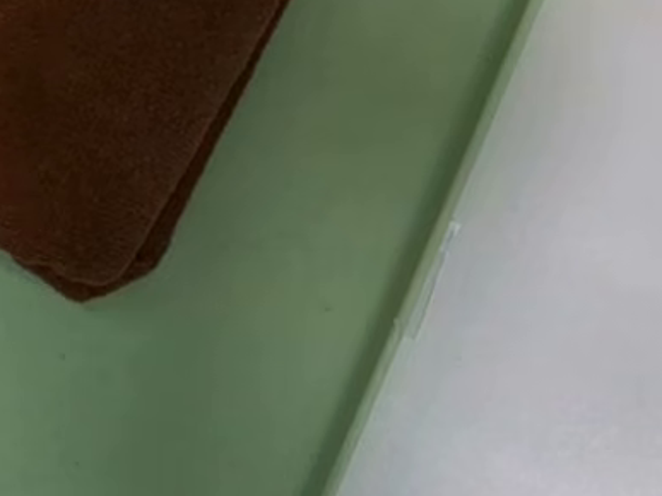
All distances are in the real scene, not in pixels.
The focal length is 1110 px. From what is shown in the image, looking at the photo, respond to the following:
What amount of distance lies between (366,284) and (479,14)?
74 mm

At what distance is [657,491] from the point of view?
0.27 m

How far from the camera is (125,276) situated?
0.27m

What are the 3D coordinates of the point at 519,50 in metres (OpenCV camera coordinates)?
(0.046, -0.048, 0.275)

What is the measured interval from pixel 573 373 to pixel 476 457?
0.03 metres

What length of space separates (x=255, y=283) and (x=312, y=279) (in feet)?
0.05

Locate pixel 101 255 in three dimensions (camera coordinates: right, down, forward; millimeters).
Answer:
(-49, 2, 235)

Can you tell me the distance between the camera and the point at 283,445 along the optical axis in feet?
0.89

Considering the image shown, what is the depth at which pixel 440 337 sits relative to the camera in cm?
27.6

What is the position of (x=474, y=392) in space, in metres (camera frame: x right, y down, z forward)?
(0.035, 0.036, 0.275)

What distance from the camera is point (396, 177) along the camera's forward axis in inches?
10.92

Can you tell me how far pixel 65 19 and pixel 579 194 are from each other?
132 mm

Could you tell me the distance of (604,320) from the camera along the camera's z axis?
0.28 meters

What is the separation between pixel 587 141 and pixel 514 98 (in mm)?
21

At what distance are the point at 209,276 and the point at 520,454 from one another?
8.8cm

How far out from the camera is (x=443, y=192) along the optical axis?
27.7 cm

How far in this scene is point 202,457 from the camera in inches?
10.72

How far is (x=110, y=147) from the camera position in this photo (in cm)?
22.8
